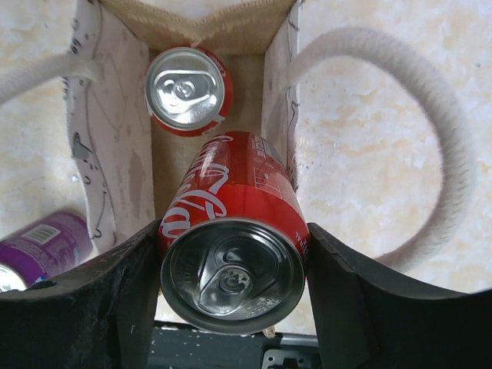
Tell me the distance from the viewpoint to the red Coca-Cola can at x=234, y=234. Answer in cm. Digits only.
10.5

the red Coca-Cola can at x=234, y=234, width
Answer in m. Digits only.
0.058

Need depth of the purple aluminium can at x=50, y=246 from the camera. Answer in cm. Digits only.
26.4

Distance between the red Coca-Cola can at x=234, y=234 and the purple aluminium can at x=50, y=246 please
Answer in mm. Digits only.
235

